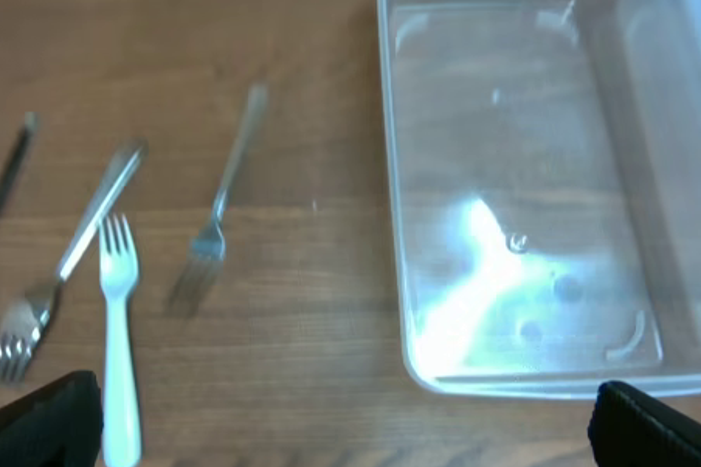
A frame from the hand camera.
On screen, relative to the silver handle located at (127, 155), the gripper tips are lower.
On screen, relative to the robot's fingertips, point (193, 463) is lower.
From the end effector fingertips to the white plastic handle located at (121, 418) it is 26.4 centimetres.
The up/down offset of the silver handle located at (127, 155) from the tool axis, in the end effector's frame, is 4.9 centimetres down.
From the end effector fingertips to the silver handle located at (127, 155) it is 32.9 centimetres.
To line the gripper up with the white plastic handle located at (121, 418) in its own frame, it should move 13.7 centimetres left and 17.0 centimetres down.
